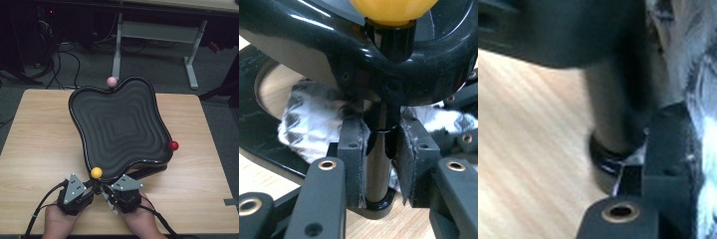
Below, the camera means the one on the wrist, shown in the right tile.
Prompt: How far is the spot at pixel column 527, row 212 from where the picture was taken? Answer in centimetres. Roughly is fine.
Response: Roughly 13 centimetres.

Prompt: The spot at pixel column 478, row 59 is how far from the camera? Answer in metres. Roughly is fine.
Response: Roughly 0.17 metres.

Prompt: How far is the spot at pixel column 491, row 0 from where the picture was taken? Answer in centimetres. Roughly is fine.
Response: Roughly 7 centimetres.

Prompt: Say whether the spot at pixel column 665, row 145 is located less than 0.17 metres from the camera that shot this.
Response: Yes.

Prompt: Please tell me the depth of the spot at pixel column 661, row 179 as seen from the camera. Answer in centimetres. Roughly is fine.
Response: Roughly 7 centimetres.

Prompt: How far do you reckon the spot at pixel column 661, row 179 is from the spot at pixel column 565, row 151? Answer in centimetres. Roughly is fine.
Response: Roughly 7 centimetres.

